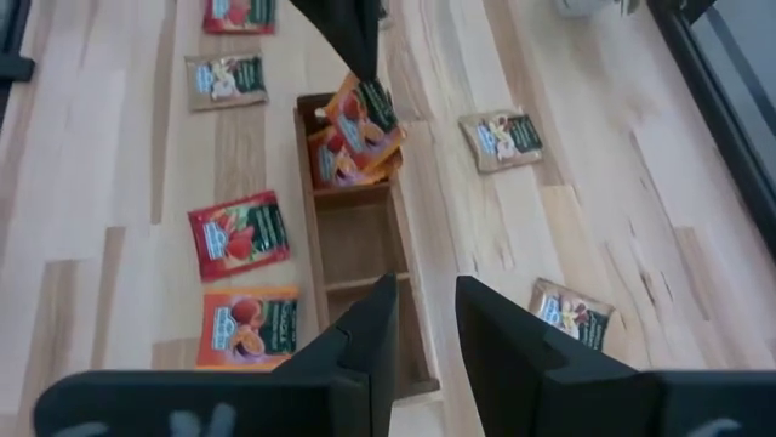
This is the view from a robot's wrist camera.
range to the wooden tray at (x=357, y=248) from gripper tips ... 24.1 cm
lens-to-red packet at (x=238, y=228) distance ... 34.2 cm
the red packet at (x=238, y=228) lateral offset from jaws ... Left by 14.2 cm
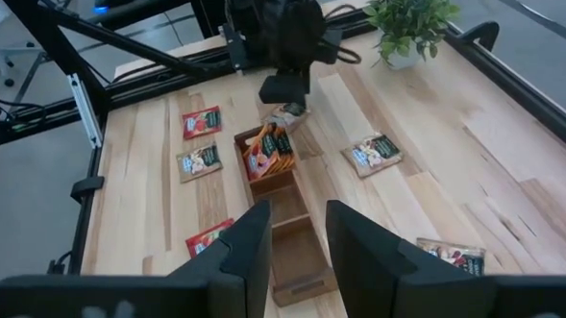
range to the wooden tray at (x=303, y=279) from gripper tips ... 25.0 cm
